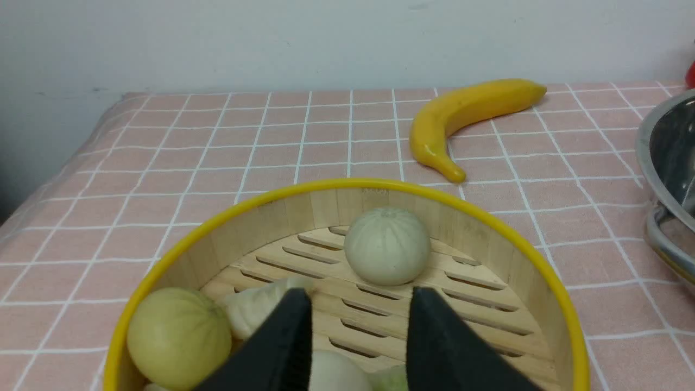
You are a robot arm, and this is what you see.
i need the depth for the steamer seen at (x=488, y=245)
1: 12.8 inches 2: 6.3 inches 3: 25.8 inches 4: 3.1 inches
1
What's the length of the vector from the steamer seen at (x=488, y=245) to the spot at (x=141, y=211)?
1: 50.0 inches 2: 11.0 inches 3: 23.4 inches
2
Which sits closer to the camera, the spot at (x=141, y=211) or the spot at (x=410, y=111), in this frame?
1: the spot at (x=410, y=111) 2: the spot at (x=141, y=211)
2
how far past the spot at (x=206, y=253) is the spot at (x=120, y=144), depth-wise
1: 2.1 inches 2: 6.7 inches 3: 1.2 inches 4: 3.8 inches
2
